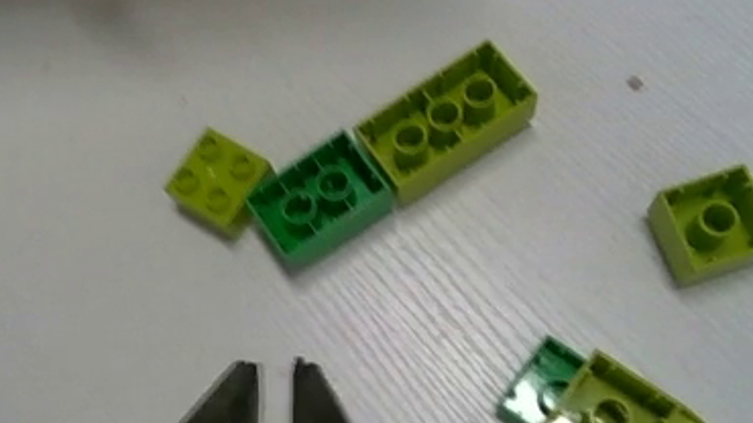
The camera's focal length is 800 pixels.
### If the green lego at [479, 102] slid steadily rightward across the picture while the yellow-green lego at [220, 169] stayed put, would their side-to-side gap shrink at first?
No.

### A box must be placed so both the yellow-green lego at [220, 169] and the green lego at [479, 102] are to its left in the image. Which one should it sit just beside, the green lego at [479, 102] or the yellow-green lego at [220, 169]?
The green lego.

